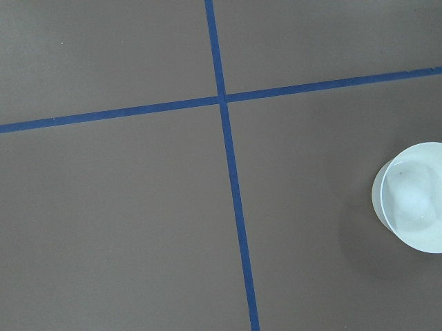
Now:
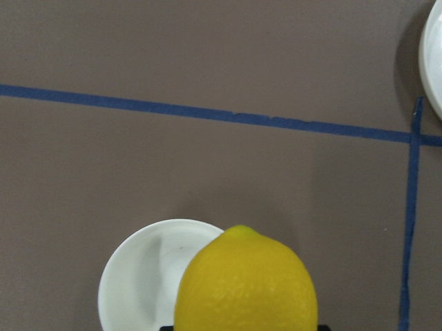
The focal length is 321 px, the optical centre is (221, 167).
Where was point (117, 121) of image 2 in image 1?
[335, 97]
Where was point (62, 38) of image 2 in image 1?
[281, 49]
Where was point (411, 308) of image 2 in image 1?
out of view
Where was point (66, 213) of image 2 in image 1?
[319, 169]
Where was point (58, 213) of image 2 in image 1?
[314, 170]
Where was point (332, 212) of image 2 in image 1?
out of view
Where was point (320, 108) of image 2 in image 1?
out of view
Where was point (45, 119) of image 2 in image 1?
[286, 108]
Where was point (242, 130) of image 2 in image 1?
[422, 82]
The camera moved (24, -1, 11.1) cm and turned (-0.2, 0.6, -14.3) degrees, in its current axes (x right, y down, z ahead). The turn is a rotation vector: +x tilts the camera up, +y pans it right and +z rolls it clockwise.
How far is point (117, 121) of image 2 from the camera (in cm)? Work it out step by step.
Same point in image 1: (335, 97)
Lens distortion: small
Without the rotation = (335, 97) rotated by (0.2, -0.6, 14.3) degrees = (345, 126)
Parallax in x = 345 − 117 = 228 px
Pixels from centre = 345 − 221 = 124 px
Depth = (focal length × move right − pixels from centre × move ahead) ÷ parallax = (321 × 24 − 124 × 11.1) ÷ 228 = (7704 − 1376.4) ÷ 228 = 6327.6 ÷ 228 = 27.8 cm
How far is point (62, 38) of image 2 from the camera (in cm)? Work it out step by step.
Same point in image 1: (281, 49)
Lens distortion: small
Without the rotation = (281, 49) rotated by (0.2, -0.6, 14.3) degrees = (305, 66)
Parallax in x = 305 − 62 = 243 px
Pixels from centre = 305 − 221 = 84 px
Depth = (focal length × move right − pixels from centre × move ahead) ÷ parallax = (321 × 24 − 84 × 11.1) ÷ 243 = (7704 − 932.4) ÷ 243 = 6771.6 ÷ 243 = 27.9 cm
